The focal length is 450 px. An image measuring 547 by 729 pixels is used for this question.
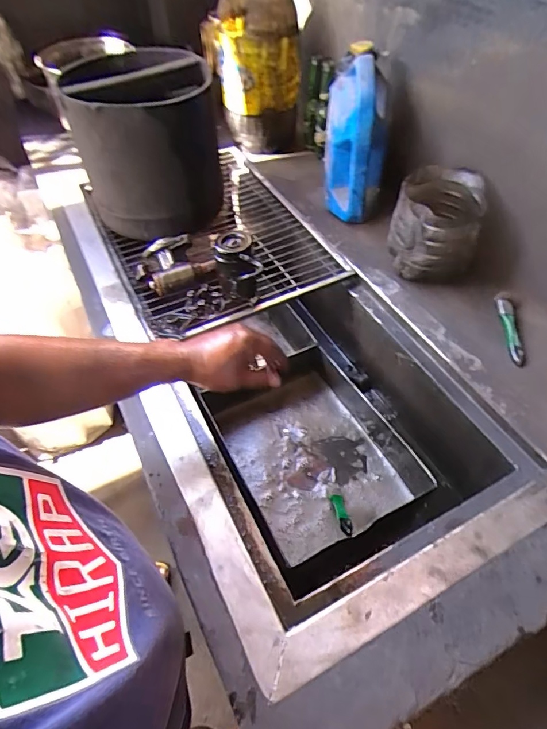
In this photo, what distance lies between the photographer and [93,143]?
2.728 feet

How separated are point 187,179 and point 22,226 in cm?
76.1

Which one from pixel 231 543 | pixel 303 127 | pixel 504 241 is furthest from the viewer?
pixel 303 127

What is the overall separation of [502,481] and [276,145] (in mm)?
996

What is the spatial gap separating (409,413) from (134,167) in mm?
711

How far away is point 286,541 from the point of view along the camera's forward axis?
73.0 centimetres

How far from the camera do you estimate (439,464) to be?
0.844m

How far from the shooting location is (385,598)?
526 mm

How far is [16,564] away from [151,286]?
666 millimetres

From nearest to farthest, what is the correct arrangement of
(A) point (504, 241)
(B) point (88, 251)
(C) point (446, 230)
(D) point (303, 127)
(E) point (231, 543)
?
(E) point (231, 543)
(C) point (446, 230)
(A) point (504, 241)
(B) point (88, 251)
(D) point (303, 127)

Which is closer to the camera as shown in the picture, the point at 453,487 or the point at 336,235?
the point at 453,487

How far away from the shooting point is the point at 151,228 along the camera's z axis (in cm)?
94.3

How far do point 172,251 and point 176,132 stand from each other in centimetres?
22.0

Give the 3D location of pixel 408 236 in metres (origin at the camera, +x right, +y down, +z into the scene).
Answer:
(0.246, -0.234, 0.817)

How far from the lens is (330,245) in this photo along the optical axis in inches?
37.60

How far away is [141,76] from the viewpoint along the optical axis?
886mm

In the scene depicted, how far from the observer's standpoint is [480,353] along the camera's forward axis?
0.760 metres

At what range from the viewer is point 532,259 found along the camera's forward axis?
79.4 cm

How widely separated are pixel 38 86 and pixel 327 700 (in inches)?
63.70

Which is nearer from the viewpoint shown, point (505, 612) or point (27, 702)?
point (27, 702)

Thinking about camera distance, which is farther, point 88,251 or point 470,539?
point 88,251

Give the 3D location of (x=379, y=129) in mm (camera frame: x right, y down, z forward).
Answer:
(200, -444, 848)

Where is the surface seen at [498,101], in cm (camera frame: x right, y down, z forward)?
(37.6, -44.0, 75.0)
